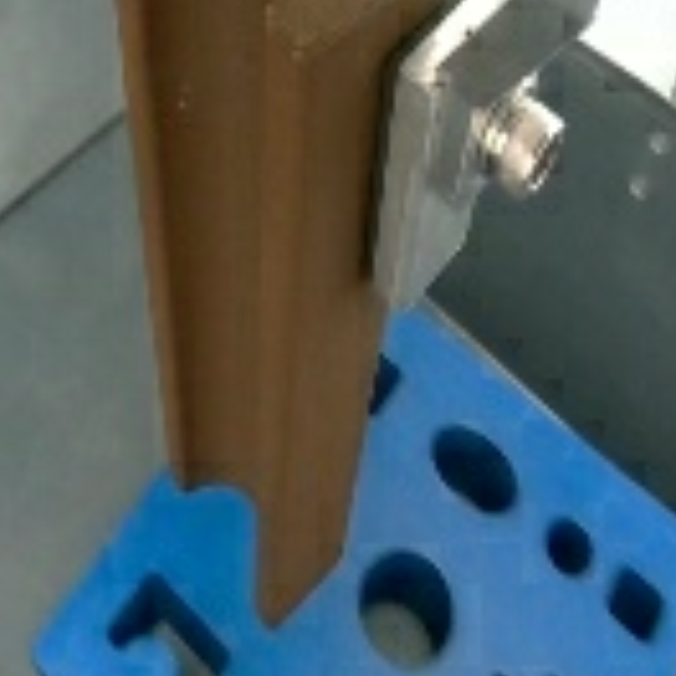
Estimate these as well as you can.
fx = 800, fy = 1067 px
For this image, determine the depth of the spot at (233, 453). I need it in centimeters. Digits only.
21.2
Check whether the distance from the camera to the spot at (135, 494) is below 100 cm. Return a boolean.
True
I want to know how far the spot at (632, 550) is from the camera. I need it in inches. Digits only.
15.4
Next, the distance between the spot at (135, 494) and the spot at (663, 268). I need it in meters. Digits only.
0.289
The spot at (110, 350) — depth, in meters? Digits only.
0.475
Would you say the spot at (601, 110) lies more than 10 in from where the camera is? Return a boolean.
True
